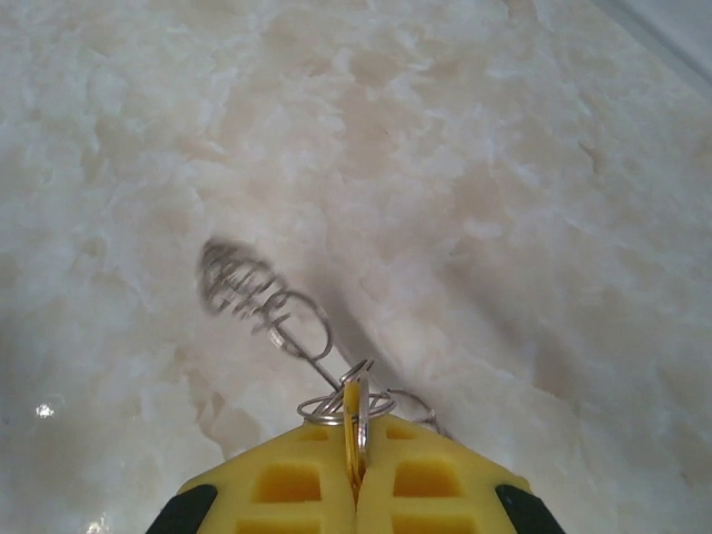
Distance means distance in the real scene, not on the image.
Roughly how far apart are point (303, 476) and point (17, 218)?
31.6 centimetres

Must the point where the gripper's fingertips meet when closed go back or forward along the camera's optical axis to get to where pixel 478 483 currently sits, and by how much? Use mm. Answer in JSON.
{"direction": "back", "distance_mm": 29}

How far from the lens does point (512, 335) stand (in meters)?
0.275

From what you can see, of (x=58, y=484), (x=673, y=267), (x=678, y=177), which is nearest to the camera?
(x=58, y=484)

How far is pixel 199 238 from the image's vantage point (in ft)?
0.948

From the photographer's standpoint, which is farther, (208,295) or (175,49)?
(175,49)

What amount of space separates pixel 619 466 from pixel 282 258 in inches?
9.36

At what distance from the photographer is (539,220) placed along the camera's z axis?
301 millimetres

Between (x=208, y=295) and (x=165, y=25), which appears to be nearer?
(x=208, y=295)

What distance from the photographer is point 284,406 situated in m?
0.257

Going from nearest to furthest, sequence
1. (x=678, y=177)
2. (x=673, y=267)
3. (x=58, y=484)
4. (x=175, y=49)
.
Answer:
(x=58, y=484) → (x=673, y=267) → (x=678, y=177) → (x=175, y=49)

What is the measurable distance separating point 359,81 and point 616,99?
201mm

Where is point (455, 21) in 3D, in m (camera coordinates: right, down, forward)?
(0.082, -0.207, 0.359)

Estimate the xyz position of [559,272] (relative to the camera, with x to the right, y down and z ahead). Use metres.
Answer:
(0.135, 0.000, 0.290)

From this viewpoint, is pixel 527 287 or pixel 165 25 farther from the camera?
pixel 165 25

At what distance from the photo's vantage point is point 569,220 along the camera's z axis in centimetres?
30.2

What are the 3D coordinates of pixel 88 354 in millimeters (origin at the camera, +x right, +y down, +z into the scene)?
(-162, 50, 262)

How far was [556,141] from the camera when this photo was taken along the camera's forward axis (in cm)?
32.3

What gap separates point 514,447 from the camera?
0.831 feet

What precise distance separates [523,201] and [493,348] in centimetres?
10.8

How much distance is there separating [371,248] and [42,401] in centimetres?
21.7

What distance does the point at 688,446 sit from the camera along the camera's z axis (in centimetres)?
25.6

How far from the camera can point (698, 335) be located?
0.278m

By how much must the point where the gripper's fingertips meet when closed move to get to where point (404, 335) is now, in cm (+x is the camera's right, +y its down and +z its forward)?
(2.9, 0.4, 17.9)

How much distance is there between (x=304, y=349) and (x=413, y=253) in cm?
9.5

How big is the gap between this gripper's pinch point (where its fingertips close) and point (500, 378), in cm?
19.5

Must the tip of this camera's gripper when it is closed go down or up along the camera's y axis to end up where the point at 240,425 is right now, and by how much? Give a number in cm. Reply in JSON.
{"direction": "down", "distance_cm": 5.4}
